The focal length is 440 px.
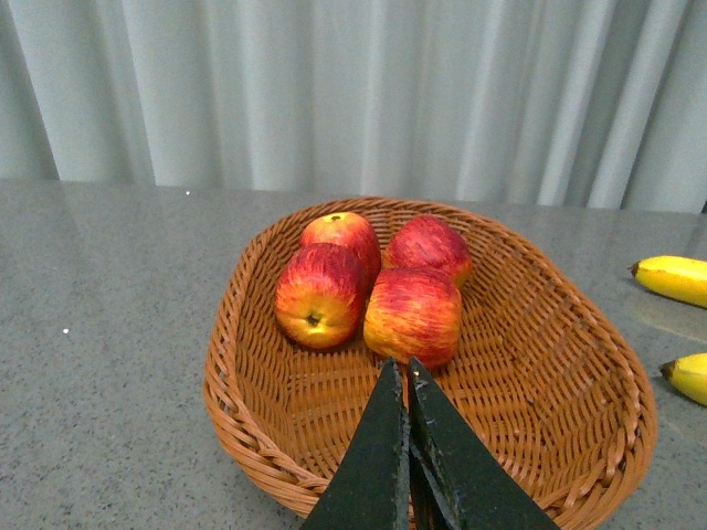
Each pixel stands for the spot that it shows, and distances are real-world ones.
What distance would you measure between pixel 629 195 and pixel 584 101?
0.577ft

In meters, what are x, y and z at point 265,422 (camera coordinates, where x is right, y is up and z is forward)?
(-0.045, -0.077, 0.226)

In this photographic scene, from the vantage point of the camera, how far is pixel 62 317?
1.212ft

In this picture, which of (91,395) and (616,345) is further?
(91,395)

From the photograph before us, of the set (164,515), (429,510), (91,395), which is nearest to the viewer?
(429,510)

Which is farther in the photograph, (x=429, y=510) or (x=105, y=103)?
(x=105, y=103)

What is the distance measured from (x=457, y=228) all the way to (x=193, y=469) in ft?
0.979

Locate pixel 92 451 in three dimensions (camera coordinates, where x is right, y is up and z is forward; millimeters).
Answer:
(-152, -104, 254)

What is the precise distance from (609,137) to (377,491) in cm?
69.6

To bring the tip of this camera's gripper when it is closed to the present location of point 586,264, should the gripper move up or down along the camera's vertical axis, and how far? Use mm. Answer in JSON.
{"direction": "up", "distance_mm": 29}

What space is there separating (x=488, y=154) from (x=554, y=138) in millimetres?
91

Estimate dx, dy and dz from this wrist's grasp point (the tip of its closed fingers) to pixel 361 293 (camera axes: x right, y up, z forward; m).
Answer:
(-0.003, 0.006, 0.205)

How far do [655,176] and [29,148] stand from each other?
0.934 m

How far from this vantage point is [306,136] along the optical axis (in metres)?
0.644

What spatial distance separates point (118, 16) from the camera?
573 mm

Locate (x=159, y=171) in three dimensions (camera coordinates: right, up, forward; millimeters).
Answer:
(-288, 149, 653)

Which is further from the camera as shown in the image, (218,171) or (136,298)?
(218,171)

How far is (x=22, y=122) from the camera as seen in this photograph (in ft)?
2.117

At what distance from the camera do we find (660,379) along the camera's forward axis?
0.326 metres

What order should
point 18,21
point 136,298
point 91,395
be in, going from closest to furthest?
point 91,395 → point 136,298 → point 18,21

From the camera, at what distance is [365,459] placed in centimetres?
6.7

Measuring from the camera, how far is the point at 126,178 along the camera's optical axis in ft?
2.295

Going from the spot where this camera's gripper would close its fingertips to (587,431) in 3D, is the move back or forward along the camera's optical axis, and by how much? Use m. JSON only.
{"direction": "forward", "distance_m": 0.127}

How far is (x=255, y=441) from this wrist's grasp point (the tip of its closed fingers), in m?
0.113

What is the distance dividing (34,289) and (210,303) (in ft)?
0.559

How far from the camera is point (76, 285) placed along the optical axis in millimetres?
417

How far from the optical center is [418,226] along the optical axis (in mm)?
356
